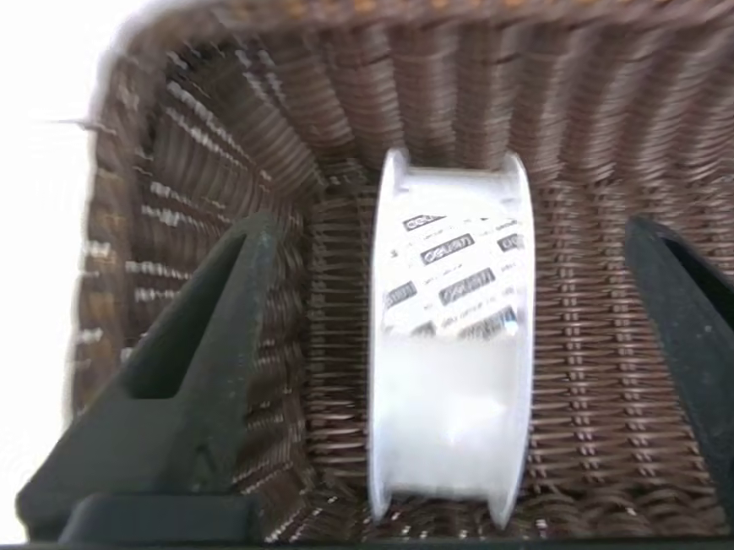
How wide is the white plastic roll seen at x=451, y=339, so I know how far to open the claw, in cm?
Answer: 3.8
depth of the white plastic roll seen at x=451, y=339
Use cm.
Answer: 12.7
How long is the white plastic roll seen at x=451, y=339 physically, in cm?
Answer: 8.8
